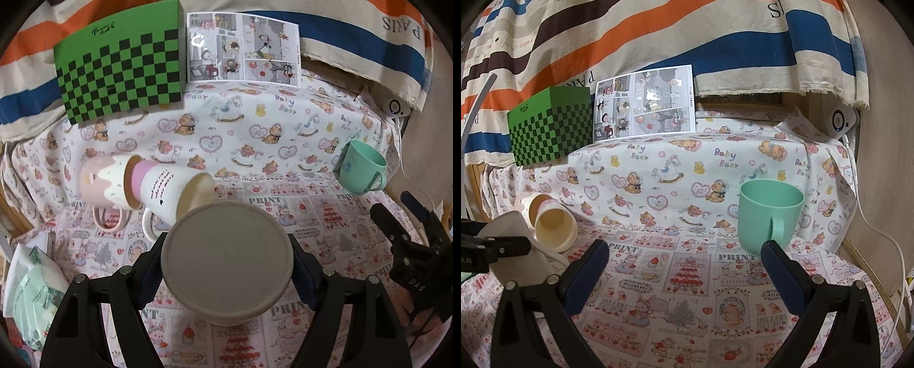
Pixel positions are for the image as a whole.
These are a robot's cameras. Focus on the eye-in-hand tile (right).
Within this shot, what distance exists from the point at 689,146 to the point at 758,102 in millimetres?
221

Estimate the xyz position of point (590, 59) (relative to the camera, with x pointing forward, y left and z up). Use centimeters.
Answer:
(31.7, 23.8, 30.9)

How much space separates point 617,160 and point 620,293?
19.4cm

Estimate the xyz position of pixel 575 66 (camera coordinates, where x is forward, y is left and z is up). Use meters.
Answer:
(0.300, 0.267, 0.285)

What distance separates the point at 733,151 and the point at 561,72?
0.430 m

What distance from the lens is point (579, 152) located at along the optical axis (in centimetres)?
27.5

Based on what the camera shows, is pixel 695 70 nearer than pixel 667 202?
No

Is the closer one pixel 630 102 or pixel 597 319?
pixel 597 319

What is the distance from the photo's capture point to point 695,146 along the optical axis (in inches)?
9.92

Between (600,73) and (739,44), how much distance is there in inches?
12.64

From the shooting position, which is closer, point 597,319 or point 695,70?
point 597,319

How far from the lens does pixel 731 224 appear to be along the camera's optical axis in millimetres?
297

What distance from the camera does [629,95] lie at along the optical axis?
341 millimetres

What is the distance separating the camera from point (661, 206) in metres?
0.295

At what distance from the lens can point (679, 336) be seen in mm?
127

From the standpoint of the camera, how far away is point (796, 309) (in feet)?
0.178

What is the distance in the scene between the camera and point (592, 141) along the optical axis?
357mm

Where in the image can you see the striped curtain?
(657,35)
